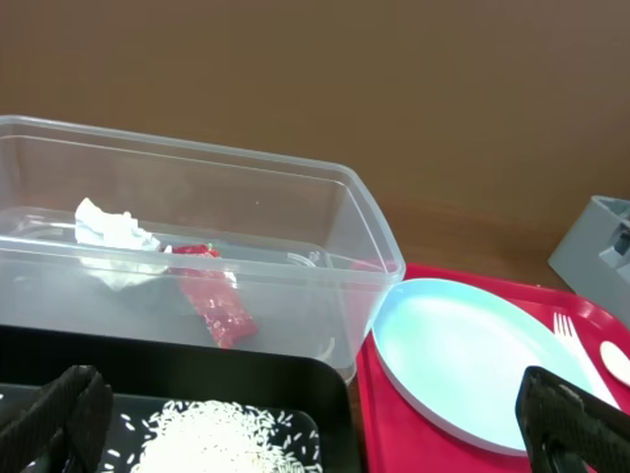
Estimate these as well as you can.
The z-distance from the camera to the point at (x=597, y=100) is 59 cm.
The distance from the camera to the point at (x=92, y=338) is 25 cm.
In camera coordinates, the point at (x=431, y=235) has a depth of 57 cm.
The point at (x=614, y=358) sits 40 cm from the camera.
Between the point at (x=403, y=153) and the point at (x=299, y=337), the one that comes first in depth is the point at (x=299, y=337).
